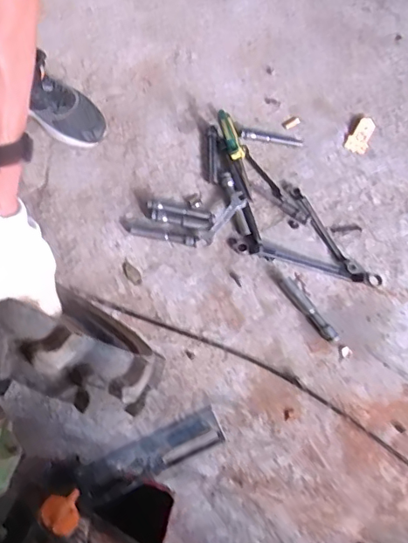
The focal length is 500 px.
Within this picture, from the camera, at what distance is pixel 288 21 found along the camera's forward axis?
3.512 ft

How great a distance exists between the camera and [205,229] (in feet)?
3.03

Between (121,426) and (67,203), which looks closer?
(121,426)

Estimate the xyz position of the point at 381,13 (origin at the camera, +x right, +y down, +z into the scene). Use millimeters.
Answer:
(374, -552, 1068)

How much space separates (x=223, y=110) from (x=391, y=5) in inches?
17.27

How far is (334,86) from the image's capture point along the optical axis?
3.427ft

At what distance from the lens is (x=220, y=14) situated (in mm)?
1058

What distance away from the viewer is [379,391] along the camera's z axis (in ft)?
2.98

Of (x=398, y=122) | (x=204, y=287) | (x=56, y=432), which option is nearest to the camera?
(x=56, y=432)

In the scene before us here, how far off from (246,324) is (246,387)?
0.341 ft

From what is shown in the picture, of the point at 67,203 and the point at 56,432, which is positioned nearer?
the point at 56,432

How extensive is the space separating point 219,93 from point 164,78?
12.2cm

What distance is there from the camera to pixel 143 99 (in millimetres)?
1001

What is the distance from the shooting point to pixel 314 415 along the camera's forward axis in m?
0.89

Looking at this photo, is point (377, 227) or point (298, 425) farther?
point (377, 227)

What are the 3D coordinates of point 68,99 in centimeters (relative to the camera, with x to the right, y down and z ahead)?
(-26.7, -34.0, 92.8)

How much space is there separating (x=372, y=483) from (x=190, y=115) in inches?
28.05

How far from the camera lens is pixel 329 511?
2.812ft

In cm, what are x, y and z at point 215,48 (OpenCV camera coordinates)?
(2.4, -47.9, 103.7)

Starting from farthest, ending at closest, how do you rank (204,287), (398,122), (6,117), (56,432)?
(398,122), (204,287), (56,432), (6,117)

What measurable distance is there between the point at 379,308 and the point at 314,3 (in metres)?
0.66

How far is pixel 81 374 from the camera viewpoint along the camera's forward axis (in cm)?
49.5

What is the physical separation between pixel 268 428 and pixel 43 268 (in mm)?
535
